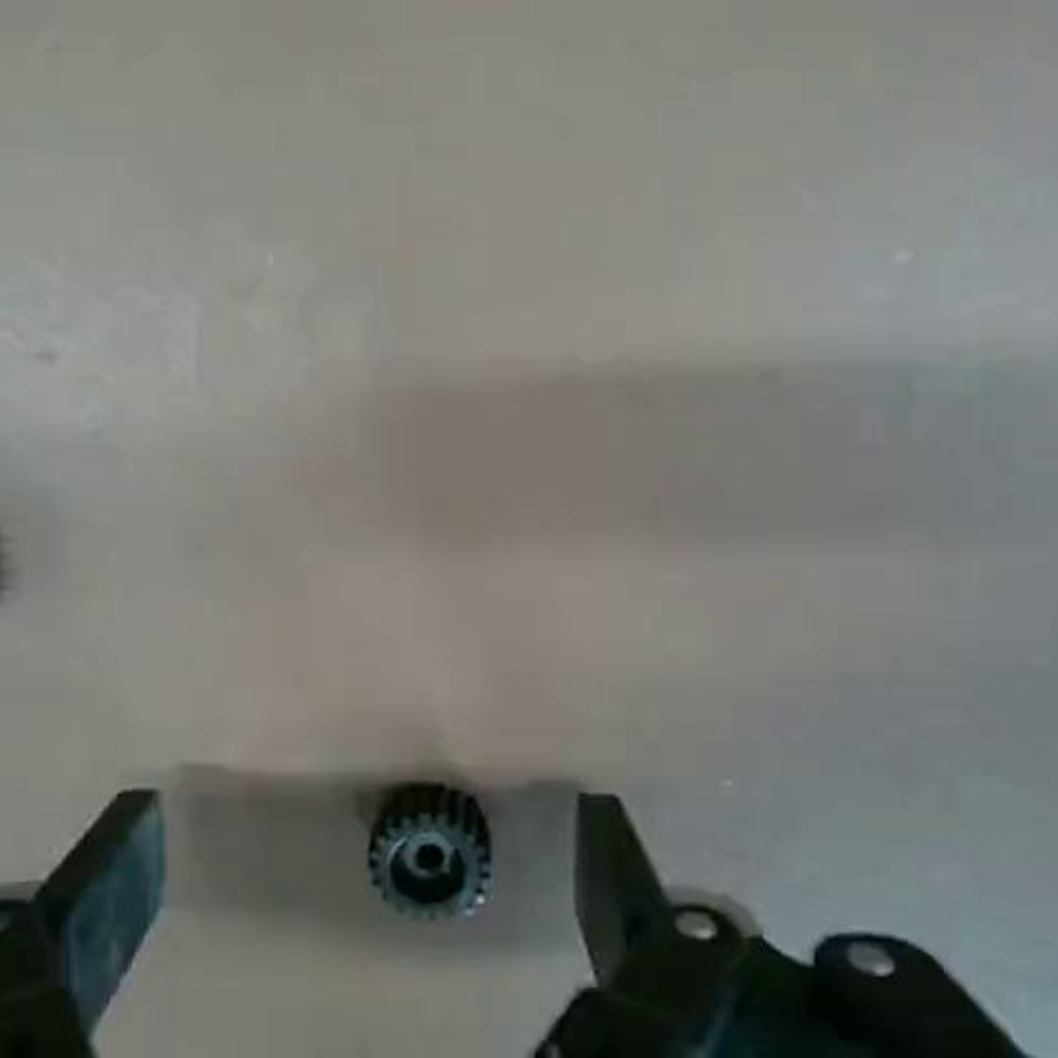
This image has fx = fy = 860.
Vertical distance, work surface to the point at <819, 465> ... 0 centimetres
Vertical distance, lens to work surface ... 15 centimetres
